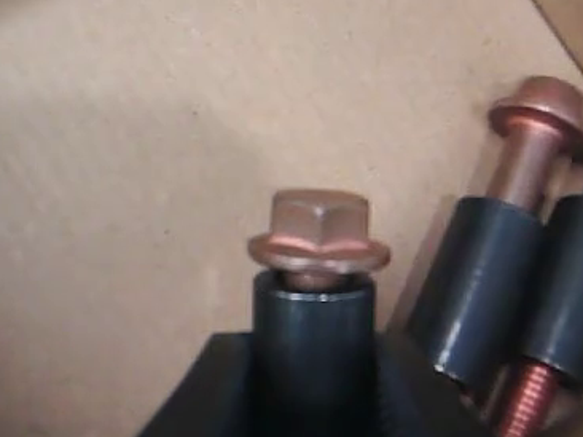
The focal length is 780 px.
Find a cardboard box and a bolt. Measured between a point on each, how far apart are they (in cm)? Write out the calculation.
Cardboard box: pixel (58, 102), depth: about 15.8 cm
Bolt: pixel (543, 122), depth: about 16.1 cm
Difference in the image plane: about 9.8 cm
Depth difference = 16.1 - 15.8 = 0.3 cm
Distance = sqrt(difference in the image plane^2 + depth difference^2) = sqrt(9.8^2 + 0.3^2) = 9.8 cm
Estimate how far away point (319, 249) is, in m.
0.106
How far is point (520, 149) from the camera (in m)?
0.160
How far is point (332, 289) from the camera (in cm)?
10.8
